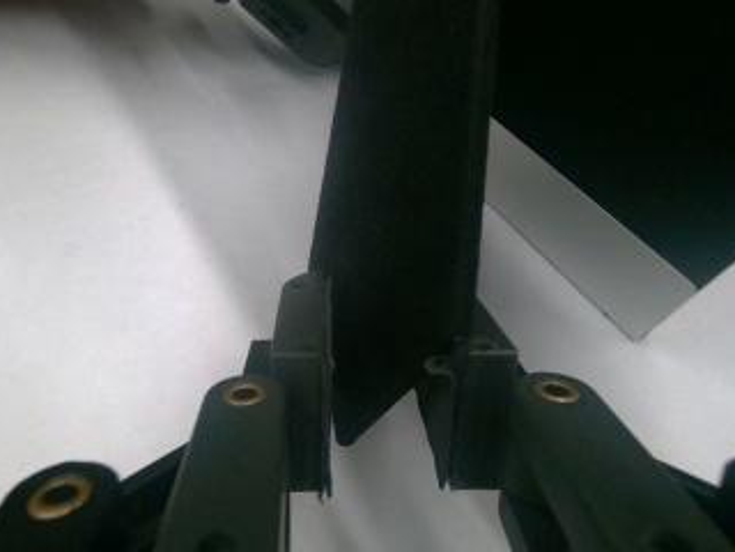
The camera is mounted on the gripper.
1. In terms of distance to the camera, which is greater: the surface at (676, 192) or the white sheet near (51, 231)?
white sheet near (51, 231)
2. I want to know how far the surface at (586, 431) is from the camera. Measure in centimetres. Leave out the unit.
6.3
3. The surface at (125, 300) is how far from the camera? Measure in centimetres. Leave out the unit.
13.3
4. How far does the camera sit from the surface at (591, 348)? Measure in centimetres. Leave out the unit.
13.8
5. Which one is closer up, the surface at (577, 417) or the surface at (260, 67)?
surface at (577, 417)
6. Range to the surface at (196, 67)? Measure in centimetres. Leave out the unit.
18.7
